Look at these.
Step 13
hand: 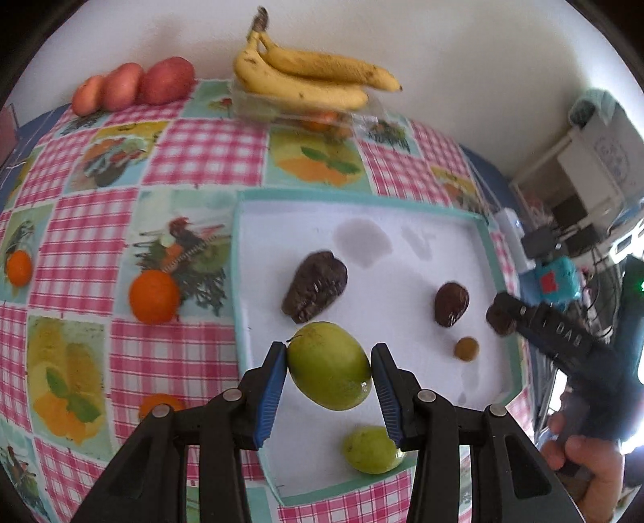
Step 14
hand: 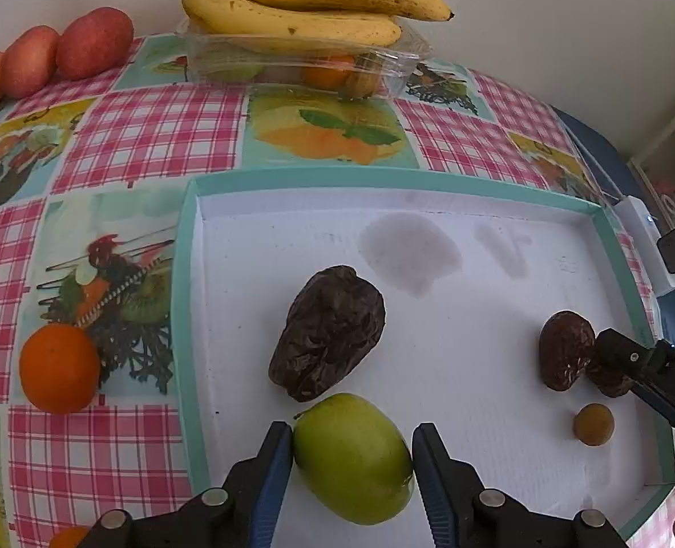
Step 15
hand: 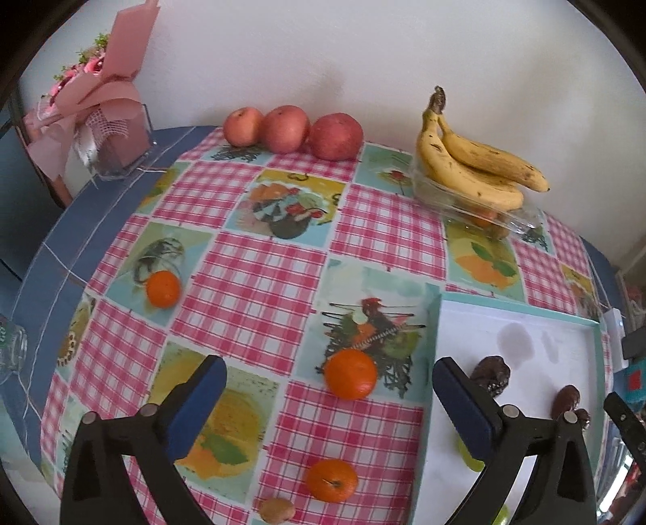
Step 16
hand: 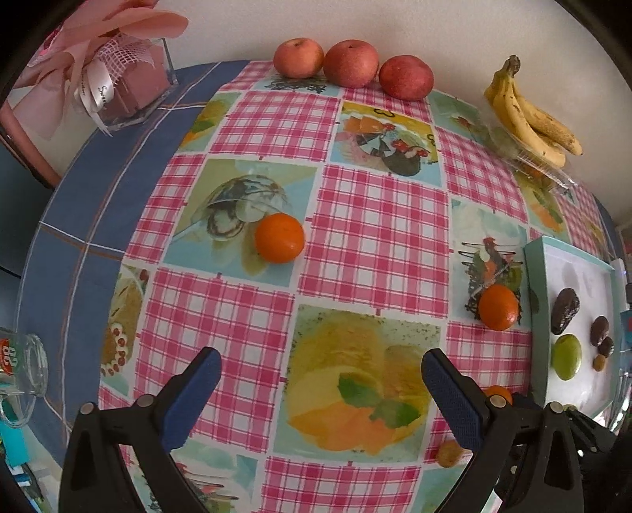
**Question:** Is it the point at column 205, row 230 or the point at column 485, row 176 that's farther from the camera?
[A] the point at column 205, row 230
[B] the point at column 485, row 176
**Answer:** [B]

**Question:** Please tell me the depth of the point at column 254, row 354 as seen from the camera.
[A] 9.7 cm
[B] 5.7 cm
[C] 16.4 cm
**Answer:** [C]

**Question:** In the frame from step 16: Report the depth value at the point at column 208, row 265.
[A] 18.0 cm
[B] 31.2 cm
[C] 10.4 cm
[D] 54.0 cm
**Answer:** [A]

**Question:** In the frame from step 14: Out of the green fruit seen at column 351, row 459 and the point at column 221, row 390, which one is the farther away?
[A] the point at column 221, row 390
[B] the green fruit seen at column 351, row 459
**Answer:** [A]

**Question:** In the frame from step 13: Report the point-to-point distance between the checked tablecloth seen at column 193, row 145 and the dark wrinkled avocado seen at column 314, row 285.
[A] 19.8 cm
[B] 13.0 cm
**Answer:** [A]

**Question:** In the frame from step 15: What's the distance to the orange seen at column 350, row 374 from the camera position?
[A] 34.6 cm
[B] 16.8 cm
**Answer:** [B]

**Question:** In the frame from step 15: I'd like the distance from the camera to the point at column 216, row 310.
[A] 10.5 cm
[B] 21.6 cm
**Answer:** [B]

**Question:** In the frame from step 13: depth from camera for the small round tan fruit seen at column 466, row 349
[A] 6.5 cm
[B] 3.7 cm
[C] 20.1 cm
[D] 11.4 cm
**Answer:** [C]

